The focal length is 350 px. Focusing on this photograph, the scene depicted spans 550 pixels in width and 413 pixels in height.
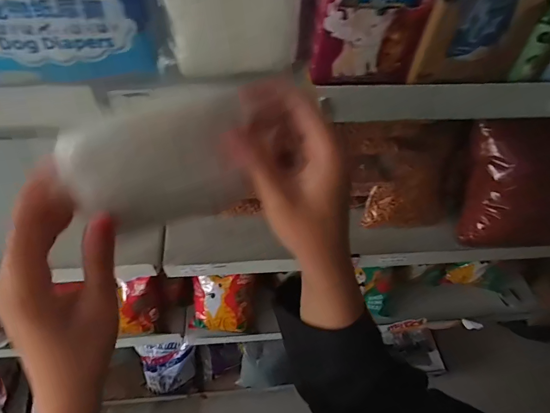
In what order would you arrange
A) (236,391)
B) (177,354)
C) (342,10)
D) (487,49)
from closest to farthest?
(342,10)
(487,49)
(177,354)
(236,391)

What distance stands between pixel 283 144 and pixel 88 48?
192mm

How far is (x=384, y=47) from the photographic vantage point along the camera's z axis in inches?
12.70

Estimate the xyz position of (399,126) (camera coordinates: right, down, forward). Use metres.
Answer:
(0.175, -0.111, 0.508)

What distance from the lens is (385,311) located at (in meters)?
0.850

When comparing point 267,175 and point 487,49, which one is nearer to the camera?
point 267,175

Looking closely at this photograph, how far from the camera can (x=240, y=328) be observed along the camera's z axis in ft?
2.496

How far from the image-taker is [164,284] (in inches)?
29.50

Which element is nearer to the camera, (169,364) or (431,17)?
(431,17)

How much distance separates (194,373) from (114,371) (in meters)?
0.363

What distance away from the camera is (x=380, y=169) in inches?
21.87

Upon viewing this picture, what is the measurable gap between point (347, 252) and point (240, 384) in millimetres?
1121

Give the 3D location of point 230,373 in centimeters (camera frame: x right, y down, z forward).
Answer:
(-15.6, 57.4, 117.3)

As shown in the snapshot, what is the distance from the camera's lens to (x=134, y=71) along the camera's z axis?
12.90 inches

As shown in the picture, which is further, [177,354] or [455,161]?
[177,354]

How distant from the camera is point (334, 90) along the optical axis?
33.0 cm

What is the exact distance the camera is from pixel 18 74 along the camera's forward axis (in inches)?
11.89

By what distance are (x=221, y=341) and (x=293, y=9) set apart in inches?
26.10

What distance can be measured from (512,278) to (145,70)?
944 millimetres

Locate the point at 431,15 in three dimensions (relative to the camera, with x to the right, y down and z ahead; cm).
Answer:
(12.8, -15.6, 30.2)

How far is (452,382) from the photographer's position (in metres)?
1.232

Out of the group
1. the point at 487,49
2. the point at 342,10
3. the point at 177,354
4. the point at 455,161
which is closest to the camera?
the point at 342,10

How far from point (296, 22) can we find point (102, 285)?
0.269 metres
